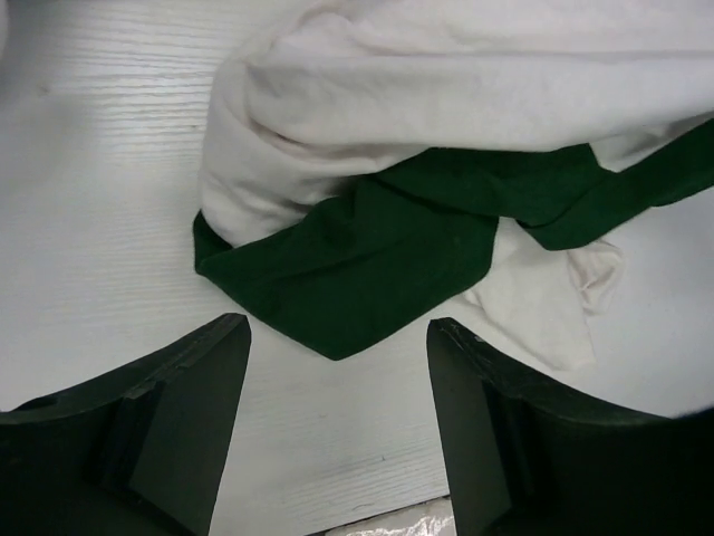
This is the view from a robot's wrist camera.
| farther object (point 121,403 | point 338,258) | point 338,258 |
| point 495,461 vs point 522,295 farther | point 522,295 |
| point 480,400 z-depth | 8.9 cm |
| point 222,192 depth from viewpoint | 21.3 cm |
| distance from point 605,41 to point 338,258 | 15.8 cm |
